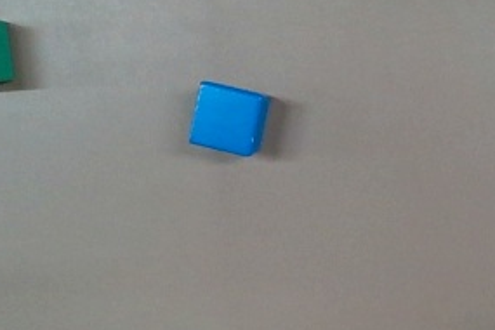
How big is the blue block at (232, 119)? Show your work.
Actual size ≈ 5.3 cm
Endpoints: (195, 111), (263, 127)
Size in pixels = √((263 − 195)² + (127 − 111)²) = 70 px
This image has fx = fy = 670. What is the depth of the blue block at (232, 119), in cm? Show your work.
Depth = focal length × actual size / size in pixels = 670 × 5.3 / 70 = 50.7 cm
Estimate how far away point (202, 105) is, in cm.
51.8
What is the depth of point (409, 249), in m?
0.574
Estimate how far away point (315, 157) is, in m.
0.567
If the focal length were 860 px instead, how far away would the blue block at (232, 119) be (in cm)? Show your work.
Depth = focal length × actual size / size in pixels = 860 × 5.3 / 70 = 65.1 cm
